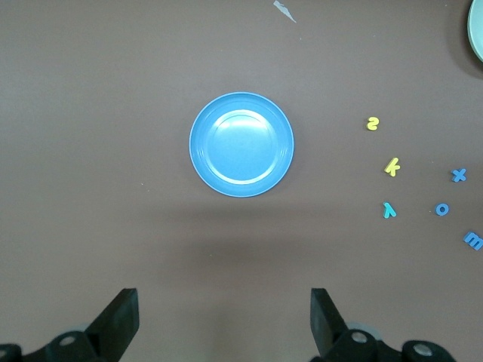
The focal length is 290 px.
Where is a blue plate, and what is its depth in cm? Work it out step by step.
Location: (242, 136)
Edges: (241, 92), (241, 197)
Size in pixels = 197 - 92 = 105 px
Real size ≈ 19.7 cm
Depth = focal length * real size / size in pixels = 290 * 19.7 / 105 = 54.4 cm
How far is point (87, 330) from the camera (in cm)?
11.4
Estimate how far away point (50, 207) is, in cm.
59.9
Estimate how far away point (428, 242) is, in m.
0.598
